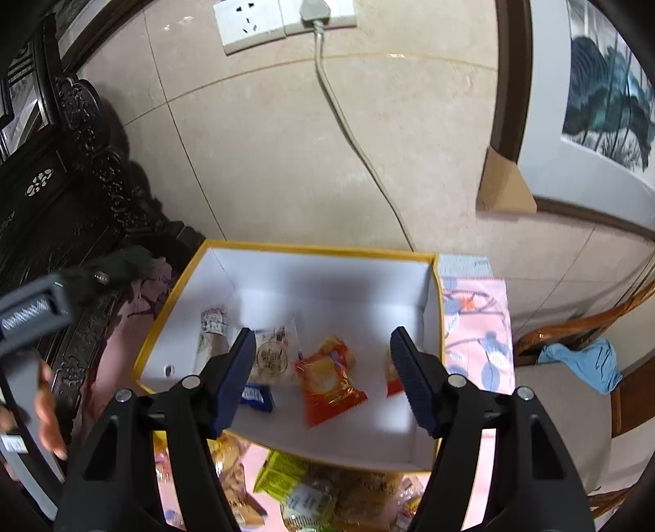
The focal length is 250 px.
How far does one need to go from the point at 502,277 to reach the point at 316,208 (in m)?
0.421

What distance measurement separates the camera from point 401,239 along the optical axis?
43.0cm

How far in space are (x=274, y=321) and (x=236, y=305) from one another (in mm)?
80

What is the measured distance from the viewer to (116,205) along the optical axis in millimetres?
356

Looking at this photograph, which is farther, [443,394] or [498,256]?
[498,256]

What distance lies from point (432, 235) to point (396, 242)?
6.7cm

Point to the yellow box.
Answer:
[327, 247]

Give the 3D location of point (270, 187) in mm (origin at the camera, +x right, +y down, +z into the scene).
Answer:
(-88, -132, 393)

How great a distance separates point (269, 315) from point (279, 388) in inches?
4.81

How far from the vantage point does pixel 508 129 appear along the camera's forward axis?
0.683ft

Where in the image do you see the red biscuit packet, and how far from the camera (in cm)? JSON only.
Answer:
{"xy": [329, 378], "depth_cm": 24.5}

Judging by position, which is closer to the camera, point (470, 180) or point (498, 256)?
point (470, 180)

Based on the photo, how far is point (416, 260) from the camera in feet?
0.912

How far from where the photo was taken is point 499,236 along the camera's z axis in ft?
1.230

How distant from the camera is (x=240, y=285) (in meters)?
0.418

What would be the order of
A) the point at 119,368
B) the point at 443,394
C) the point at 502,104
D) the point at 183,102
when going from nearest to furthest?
the point at 443,394 < the point at 502,104 < the point at 183,102 < the point at 119,368

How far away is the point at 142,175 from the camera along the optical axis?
398 mm

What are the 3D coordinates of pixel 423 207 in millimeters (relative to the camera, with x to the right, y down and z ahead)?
(156, -96, 369)

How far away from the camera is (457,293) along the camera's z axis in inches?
14.45
